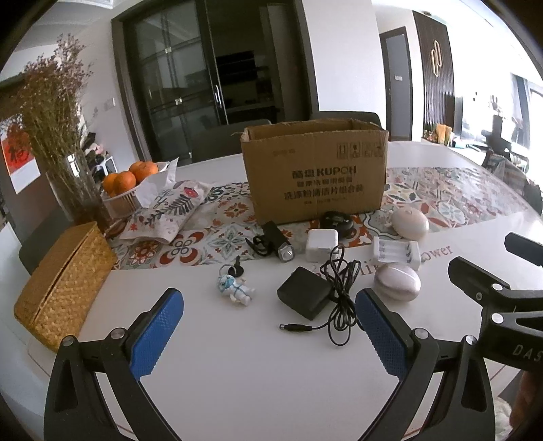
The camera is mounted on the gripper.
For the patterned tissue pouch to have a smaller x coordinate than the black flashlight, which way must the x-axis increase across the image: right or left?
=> right
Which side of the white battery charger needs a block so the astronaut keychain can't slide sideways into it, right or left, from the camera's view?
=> left
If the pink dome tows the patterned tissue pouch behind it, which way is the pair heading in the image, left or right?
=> right
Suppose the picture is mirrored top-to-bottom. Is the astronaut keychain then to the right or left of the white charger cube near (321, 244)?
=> left
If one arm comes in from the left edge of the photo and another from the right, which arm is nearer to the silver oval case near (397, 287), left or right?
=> right
